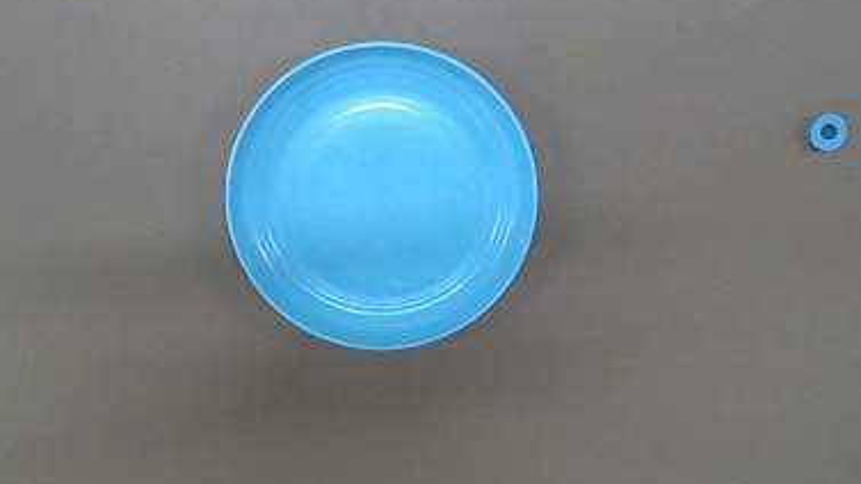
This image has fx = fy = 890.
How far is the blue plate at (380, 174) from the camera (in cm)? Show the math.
True size: about 19.7 cm
Edge pixels: (227, 196), (537, 196)
Size in pixels = 537 - 227 = 310 px
Distance = focal length * true size / size in pixels = 890 * 19.7 / 310 = 56.6 cm
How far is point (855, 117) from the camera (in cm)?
58.7
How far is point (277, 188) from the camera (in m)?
0.572
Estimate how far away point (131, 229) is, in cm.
58.3
